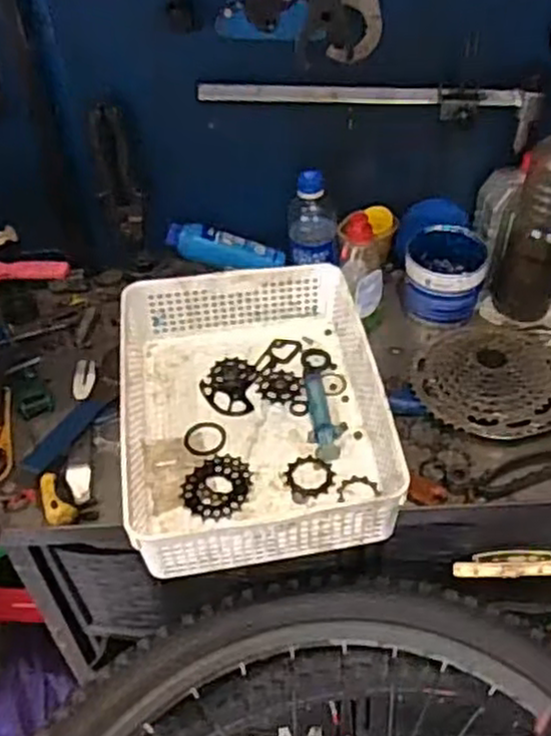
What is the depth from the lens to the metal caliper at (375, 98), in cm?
86.3
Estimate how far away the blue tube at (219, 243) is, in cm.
96.9
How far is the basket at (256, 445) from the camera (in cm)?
76.2
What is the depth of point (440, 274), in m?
0.90
